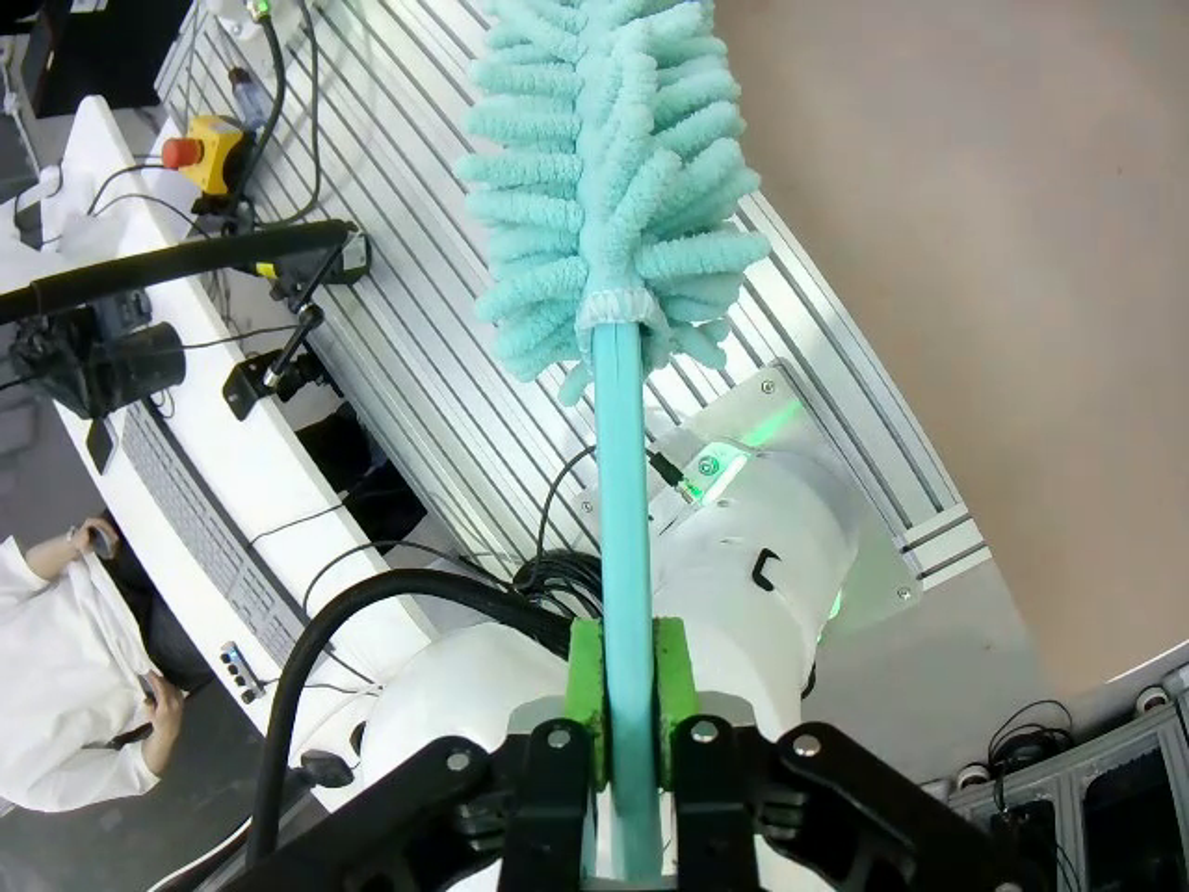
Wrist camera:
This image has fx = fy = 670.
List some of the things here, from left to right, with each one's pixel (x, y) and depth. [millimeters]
- gray keyboard: [194, 511], 779 mm
- clear plastic bottle: [253, 101], 625 mm

